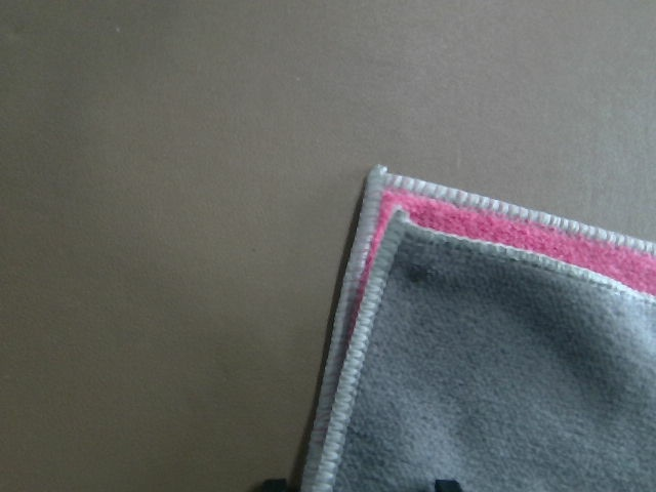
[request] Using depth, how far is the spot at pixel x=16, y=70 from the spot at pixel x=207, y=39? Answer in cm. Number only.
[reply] 5.9
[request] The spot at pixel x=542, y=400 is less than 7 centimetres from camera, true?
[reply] no
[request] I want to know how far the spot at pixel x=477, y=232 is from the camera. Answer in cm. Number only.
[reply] 17.1
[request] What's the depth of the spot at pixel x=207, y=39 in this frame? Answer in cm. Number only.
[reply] 15.9
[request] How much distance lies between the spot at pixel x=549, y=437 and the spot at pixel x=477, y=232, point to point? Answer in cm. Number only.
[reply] 7.8
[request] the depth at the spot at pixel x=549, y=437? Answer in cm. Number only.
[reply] 17.0
